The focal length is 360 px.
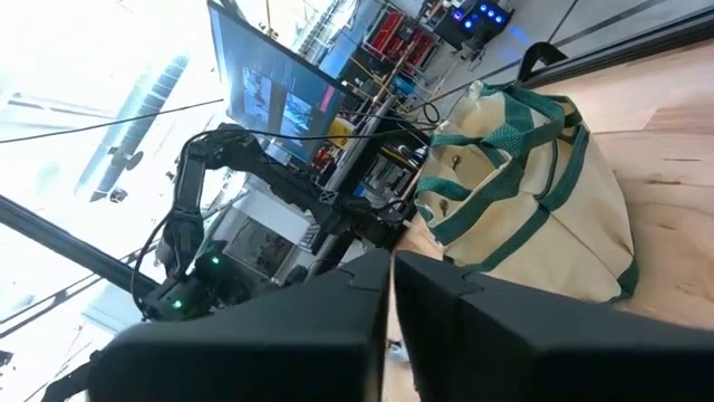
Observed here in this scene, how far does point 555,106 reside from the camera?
25.7 cm

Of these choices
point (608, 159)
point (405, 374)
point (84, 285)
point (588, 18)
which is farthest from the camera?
point (84, 285)

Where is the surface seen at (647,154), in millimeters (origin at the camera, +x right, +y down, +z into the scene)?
(244, -40, 303)

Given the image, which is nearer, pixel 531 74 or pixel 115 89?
pixel 531 74

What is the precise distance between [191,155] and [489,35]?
189.43 inches

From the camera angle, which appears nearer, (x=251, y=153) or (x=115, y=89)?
(x=251, y=153)

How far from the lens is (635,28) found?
1.985 meters

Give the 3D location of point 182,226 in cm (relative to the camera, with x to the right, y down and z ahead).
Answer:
(-25.6, 3.5, 53.2)

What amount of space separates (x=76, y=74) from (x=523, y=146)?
3.809 meters

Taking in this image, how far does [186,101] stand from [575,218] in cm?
411.8

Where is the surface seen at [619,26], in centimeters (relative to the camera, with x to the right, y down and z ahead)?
(155.4, -104.2, 213.8)

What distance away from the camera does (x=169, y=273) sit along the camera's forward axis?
510 mm

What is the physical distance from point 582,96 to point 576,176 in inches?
11.26

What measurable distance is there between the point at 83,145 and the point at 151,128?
24.73 inches

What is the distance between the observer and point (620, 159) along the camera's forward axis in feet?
1.072

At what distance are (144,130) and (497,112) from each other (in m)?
4.137

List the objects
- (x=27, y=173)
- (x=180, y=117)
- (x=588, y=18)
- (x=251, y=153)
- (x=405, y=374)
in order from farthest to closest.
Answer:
(x=180, y=117) > (x=27, y=173) > (x=588, y=18) > (x=251, y=153) > (x=405, y=374)

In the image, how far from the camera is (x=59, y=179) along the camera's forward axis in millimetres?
3231

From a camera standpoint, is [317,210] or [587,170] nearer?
[587,170]

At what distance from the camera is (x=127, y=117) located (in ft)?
11.473

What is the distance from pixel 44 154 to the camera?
3040mm

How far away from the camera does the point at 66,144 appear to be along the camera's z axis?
316.1 cm

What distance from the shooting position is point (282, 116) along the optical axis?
1.308m
